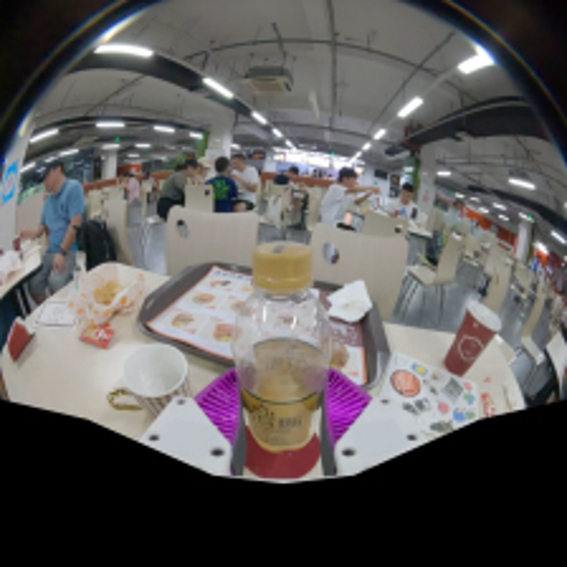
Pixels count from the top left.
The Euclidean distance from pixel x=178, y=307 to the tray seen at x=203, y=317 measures 0.062 metres.
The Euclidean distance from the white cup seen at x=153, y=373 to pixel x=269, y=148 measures 7.973 metres.
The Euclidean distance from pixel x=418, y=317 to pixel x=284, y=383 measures 2.345 metres.
